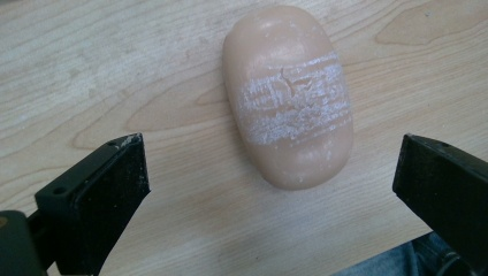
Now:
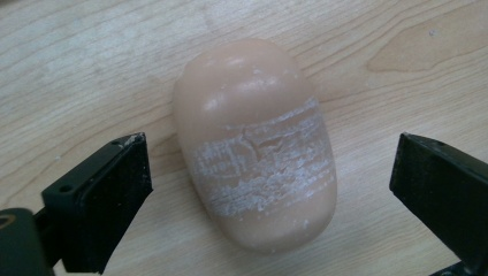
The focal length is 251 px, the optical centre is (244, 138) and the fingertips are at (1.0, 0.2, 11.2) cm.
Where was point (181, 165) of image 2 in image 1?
[222, 112]
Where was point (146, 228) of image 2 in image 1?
[187, 168]
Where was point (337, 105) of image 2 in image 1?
[351, 69]
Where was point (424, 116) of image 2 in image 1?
[423, 84]
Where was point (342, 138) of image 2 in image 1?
[355, 98]
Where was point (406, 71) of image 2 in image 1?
[407, 45]
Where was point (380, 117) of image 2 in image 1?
[386, 82]
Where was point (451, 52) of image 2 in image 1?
[444, 30]
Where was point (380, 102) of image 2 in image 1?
[386, 70]
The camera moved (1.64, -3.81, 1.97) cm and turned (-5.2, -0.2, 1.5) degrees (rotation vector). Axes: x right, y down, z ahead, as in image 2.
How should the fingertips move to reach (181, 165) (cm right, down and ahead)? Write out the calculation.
Same point in image 1: (222, 112)
Lens distortion: small
Corrected for the turn = (222, 112) rotated by (5.2, 0.2, -1.5) degrees = (222, 89)
Shift in y = 89 - 165 = -76 px
Pixels from centre = 89 - 138 = -49 px
Depth = (focal length * move down - pixels from centre * move ahead) / shift = (251 * (-3.81) - (-49) * 1.97) / (-76) = (-956.31 - (-96.53)) / (-76) = -859.78 / (-76) = 11.3 cm
Right of the camera = (x - centre x) * depth / focal length = (181 - 244) * 11.3 / 251 = -2.8 cm
Down from the camera = (y - centre y) * depth / focal length = (165 - 138) * 11.3 / 251 = 1.2 cm
From the fingertips = (right, down, depth) - fingertips = (-2.8, 1.2, 11.3) - (1.0, 0.2, 11.2) = (-3.8, 1.0, 0.1) cm
Between the fingers? maybe
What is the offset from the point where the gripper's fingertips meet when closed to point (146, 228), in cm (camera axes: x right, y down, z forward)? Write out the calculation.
Same point in image 1: (187, 168)
Lens distortion: small
Corrected for the turn = (187, 168) rotated by (5.2, 0.2, -1.5) degrees = (189, 147)
Shift in y = 147 - 228 = -81 px
Pixels from centre = 147 - 138 = 9 px
Depth = (focal length * move down - pixels from centre * move ahead) / shift = (251 * (-3.81) - 9 * 1.97) / (-81) = (-956.31 - 17.73) / (-81) = -974.04 / (-81) = 12.0 cm
Right of the camera = (x - centre x) * depth / focal length = (146 - 244) * 12.0 / 251 = -4.7 cm
Down from the camera = (y - centre y) * depth / focal length = (228 - 138) * 12.0 / 251 = 4.3 cm
From the fingertips = (right, down, depth) - fingertips = (-4.7, 4.3, 12.0) - (1.0, 0.2, 11.2) = (-5.7, 4.1, 0.8) cm
Between the fingers? no
